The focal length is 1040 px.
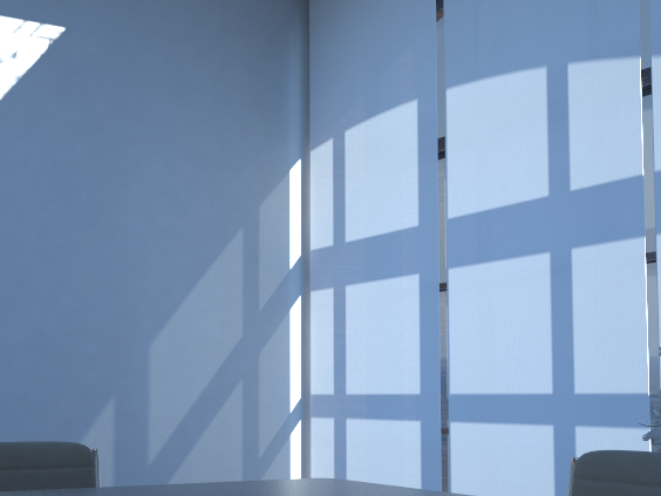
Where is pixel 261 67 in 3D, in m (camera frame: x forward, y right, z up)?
(6.41, -0.42, 1.10)

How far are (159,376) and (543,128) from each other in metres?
2.50

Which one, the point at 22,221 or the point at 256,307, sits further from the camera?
the point at 256,307

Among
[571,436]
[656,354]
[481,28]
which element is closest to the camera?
[571,436]

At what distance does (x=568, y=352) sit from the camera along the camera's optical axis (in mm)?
4498

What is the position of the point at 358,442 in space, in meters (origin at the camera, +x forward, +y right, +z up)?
(5.74, 0.15, -1.08)

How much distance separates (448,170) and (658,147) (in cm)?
127

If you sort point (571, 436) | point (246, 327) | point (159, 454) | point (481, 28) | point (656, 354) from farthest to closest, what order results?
point (246, 327) > point (159, 454) > point (481, 28) > point (656, 354) > point (571, 436)

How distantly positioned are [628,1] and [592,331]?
135 centimetres

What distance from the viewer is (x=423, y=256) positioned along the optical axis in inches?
212

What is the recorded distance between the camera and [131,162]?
5.85 metres

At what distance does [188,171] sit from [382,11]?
1414 mm

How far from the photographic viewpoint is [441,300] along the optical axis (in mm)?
6118

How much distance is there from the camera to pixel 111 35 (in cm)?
588

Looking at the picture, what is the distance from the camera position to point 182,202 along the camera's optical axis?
5.99 m

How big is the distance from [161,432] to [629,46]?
124 inches

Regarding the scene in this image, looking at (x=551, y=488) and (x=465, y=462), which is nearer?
(x=551, y=488)

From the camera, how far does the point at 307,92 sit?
259 inches

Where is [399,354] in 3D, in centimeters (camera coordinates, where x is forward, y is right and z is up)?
(549, 36, -56)

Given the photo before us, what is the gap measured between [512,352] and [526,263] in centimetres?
41

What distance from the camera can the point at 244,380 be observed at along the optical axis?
19.9 ft

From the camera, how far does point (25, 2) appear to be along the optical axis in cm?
562

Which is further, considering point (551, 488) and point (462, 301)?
point (462, 301)
